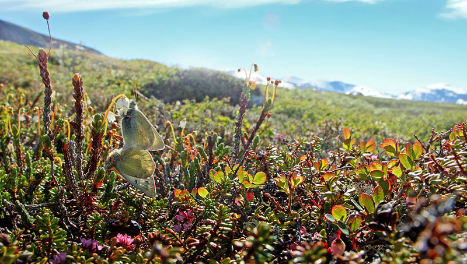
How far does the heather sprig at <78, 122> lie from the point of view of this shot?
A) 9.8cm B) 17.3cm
B
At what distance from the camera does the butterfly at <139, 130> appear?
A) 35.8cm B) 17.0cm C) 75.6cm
B
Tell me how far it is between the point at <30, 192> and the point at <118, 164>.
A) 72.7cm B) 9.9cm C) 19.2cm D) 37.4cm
B
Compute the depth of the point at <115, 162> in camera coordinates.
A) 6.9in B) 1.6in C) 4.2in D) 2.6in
A
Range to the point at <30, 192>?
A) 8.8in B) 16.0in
A
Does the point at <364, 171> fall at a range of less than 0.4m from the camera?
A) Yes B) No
A
